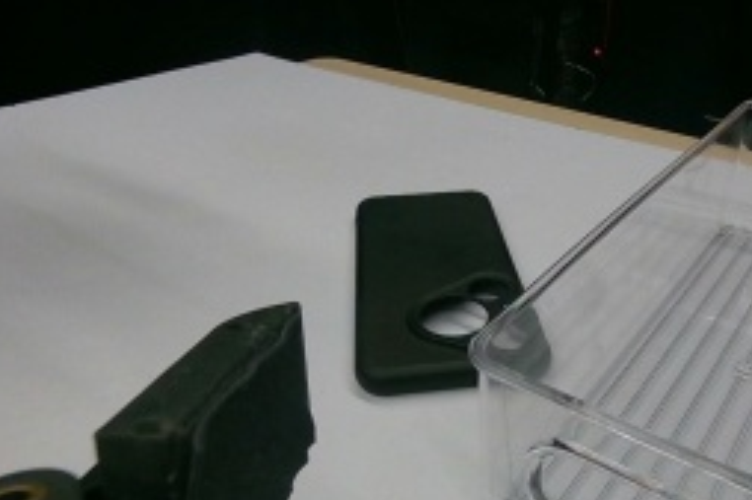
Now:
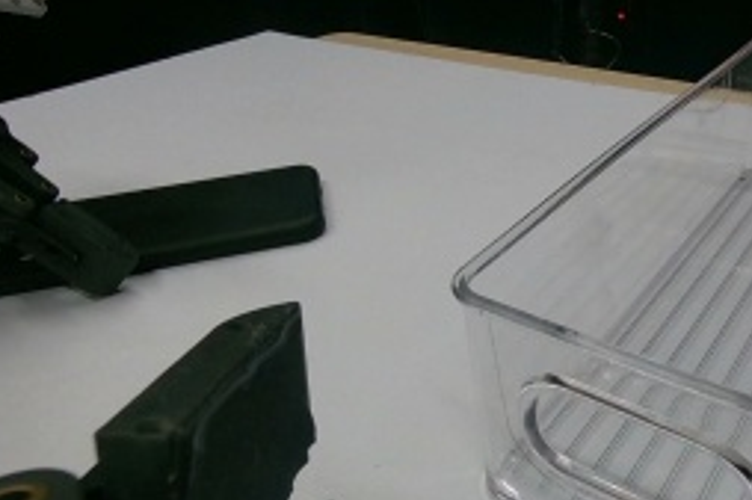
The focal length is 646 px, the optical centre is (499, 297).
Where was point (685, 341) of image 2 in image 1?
[668, 395]
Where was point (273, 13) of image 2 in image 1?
[259, 31]
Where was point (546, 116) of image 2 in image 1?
[532, 160]
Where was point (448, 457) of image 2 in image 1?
out of view
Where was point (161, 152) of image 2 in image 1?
[149, 174]
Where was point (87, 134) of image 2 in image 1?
[71, 150]
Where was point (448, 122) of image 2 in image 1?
[437, 160]
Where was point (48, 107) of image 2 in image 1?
[30, 119]
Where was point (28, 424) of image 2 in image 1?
[18, 455]
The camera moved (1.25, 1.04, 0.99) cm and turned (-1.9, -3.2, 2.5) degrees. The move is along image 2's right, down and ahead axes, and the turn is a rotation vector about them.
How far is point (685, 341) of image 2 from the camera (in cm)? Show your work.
Match in image 1: (668, 395)
Lens distortion: small
Corrected for the turn = (668, 395) rotated by (1.9, 3.2, -2.5) degrees = (710, 366)
Disparity in x = 710 − 685 = 25 px
Pixels from centre = 710 − 499 = 211 px
Depth = (focal length × move right − pixels from centre × move ahead) ÷ disparity = (646 × 1.25 − 211 × 0.99) ÷ 25 = (807.5 − 208.89) ÷ 25 = 598.61 ÷ 25 = 23.9 cm
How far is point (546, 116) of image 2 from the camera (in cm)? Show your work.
Match in image 1: (532, 160)
Lens distortion: small
Corrected for the turn = (532, 160) rotated by (1.9, 3.2, -2.5) degrees = (562, 135)
Disparity in y = 135 − 116 = 19 px
Pixels from centre = 135 − 297 = -162 px
Depth = (focal length × move down − pixels from centre × move ahead) ÷ disparity = (646 × 1.04 − (-162) × 0.99) ÷ 19 = (671.84 − (-160.38)) ÷ 19 = 832.22 ÷ 19 = 43.8 cm
